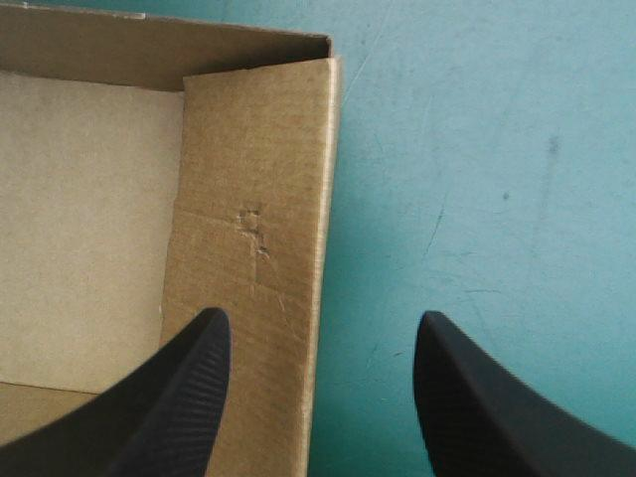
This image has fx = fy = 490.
| more distant: the point at (193, 84) or the point at (341, 304) | point at (341, 304) |
| the point at (457, 456) depth value (cm) | 9.1 |
| the point at (477, 272) camera distance (cm) | 27.3 |
